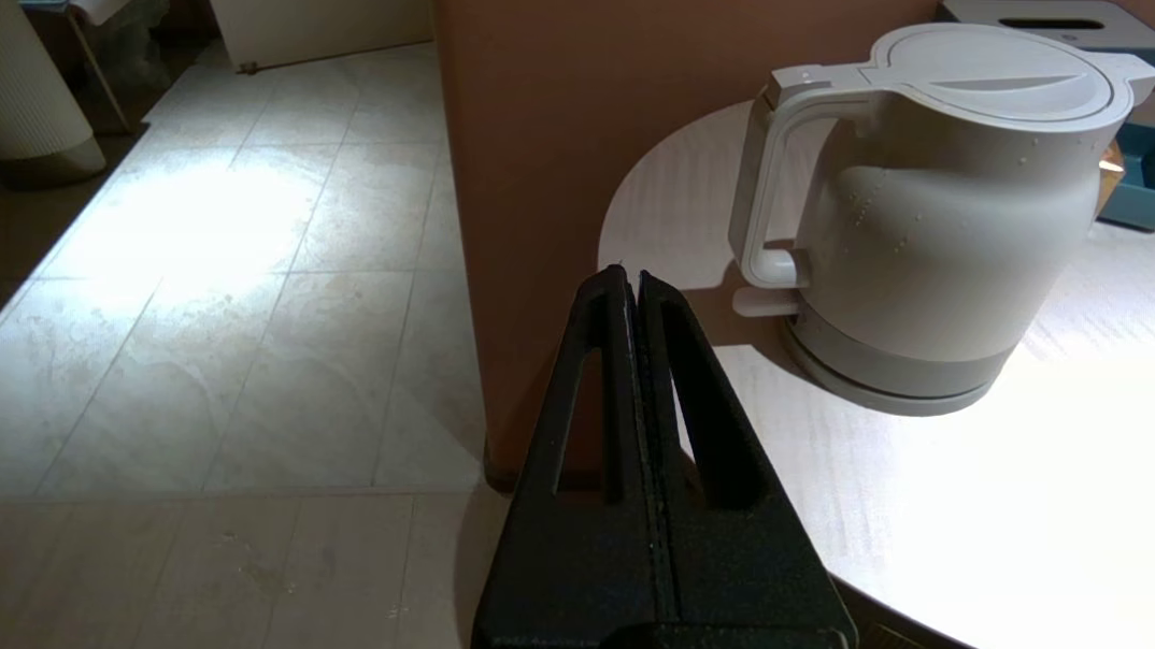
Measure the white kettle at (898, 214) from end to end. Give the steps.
Physical size ≈ 21.5 cm
Opposite edges: (821, 382), (985, 26)
Apparent size = sqrt((985 - 821)^2 + (382 - 26)^2) = 392 px
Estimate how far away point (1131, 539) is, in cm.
36.6
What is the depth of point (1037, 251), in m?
0.339
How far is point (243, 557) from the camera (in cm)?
114.4
